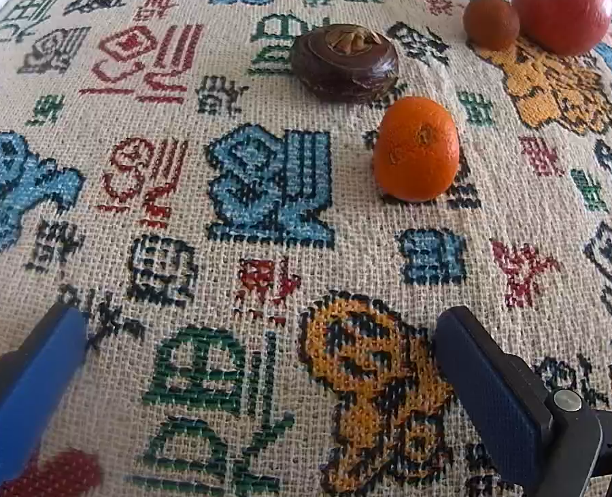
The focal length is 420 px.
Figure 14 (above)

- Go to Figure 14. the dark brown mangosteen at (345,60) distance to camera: 14.2 centimeters
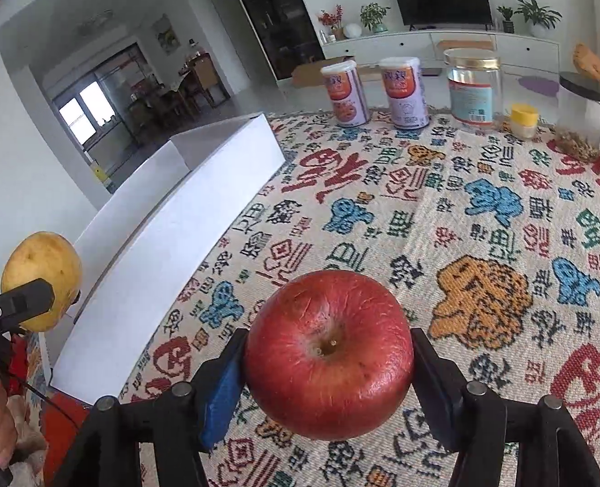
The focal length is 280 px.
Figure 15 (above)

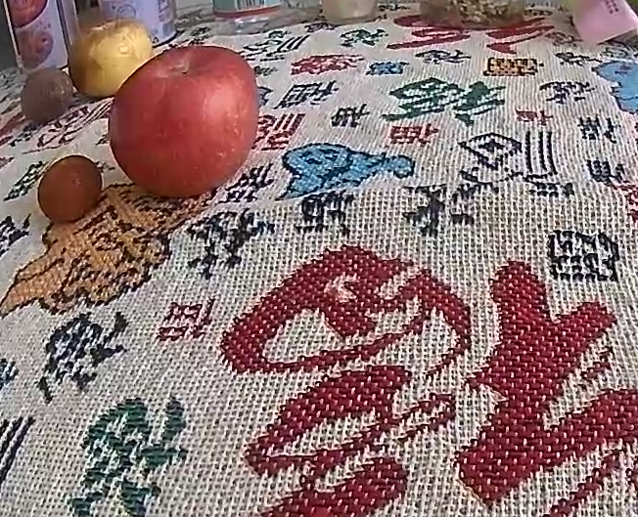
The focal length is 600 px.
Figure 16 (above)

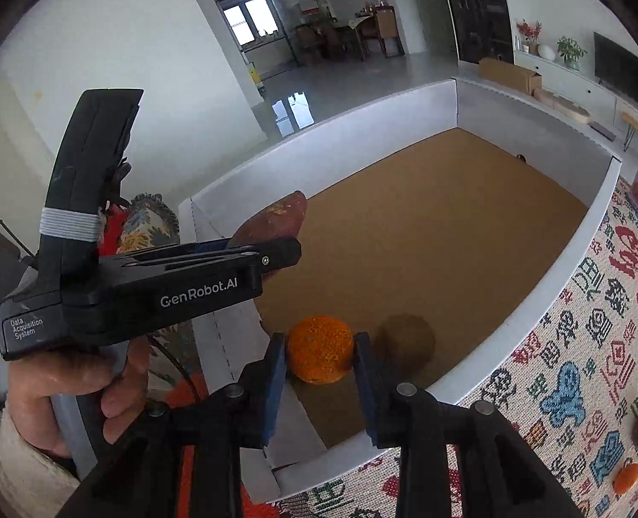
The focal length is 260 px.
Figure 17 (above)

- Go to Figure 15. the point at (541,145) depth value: 27.5 centimeters
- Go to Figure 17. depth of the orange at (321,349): 11.5 centimeters
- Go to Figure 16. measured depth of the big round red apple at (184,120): 22.8 centimeters
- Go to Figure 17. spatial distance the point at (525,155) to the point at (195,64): 182.3 centimeters
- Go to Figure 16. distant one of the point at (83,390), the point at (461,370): the point at (83,390)
